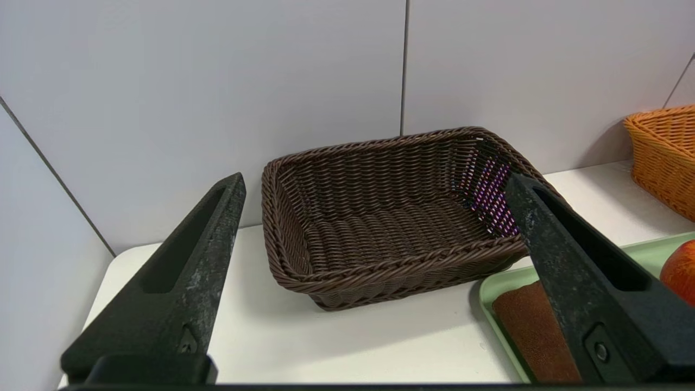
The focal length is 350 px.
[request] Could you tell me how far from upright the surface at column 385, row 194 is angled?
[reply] 10 degrees.
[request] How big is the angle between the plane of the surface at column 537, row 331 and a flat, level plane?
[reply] 47 degrees.
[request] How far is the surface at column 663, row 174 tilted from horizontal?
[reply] 73 degrees.
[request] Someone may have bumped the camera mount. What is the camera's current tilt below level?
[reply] 39 degrees.
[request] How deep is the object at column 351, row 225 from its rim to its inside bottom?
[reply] 10 cm.
